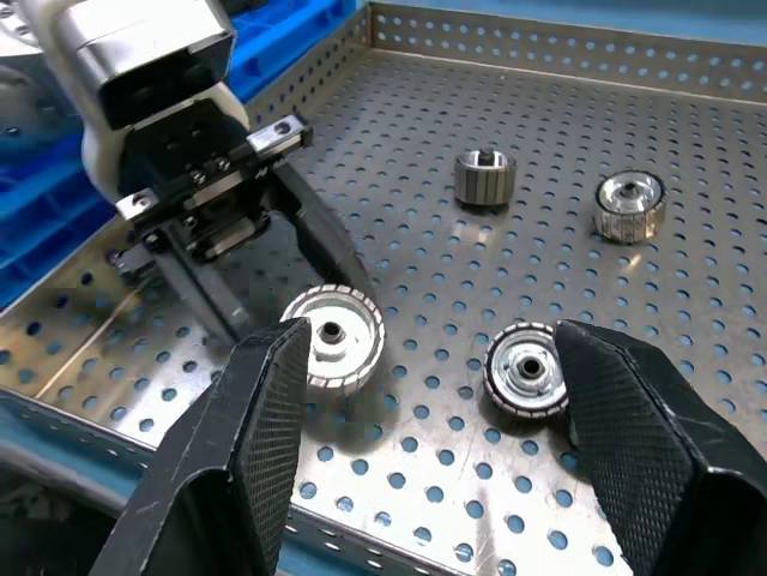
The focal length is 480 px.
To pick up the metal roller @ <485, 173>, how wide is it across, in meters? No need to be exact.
Side to side, the width of the metal roller @ <485, 173> is about 0.04 m.
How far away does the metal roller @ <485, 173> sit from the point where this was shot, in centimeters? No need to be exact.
The metal roller @ <485, 173> is at a depth of 27 cm.
